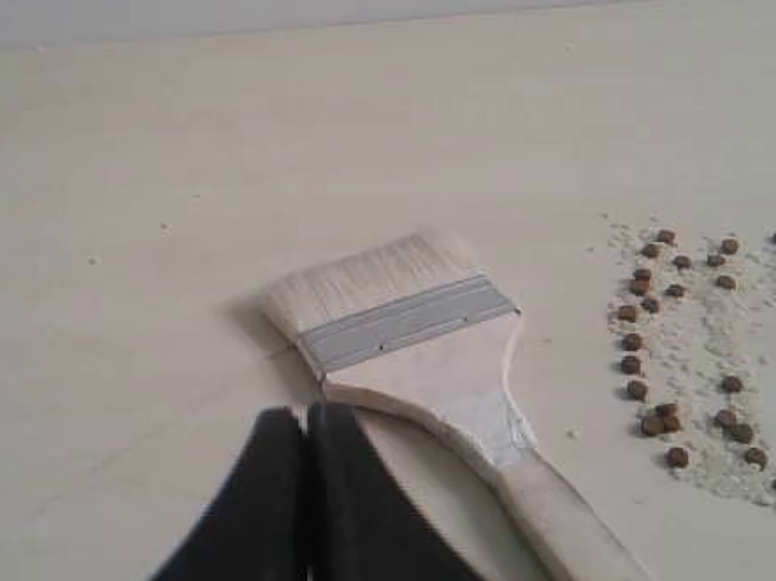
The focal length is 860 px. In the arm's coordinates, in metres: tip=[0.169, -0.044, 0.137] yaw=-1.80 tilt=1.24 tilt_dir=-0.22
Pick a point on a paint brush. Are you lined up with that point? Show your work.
Paint brush: at (457, 367)
Spot straight below the gripper: below the image
Gap right in the image ≈ 0.060 m
Gap up in the image ≈ 0.166 m
Image right, in the arm's axes = (cos(yaw), sin(yaw)) = (cos(-1.80), sin(-1.80)) = (-0.227, -0.974)
Image up, in the arm's axes = (-sin(yaw), cos(yaw)) = (0.974, -0.227)
Move = gap right × image right + gap up × image up = 0.060 × (-0.227, -0.974) + 0.166 × (0.974, -0.227) = (0.148, -0.096) m
Target = tip + move = (0.169, -0.044) + (0.148, -0.096) = (0.317, -0.140) m
Distance to move = √(0.148² + (-0.096)²) = 0.176 m
Lined up (within 0.02 m)? 0.176 ≥ 0.02, so no
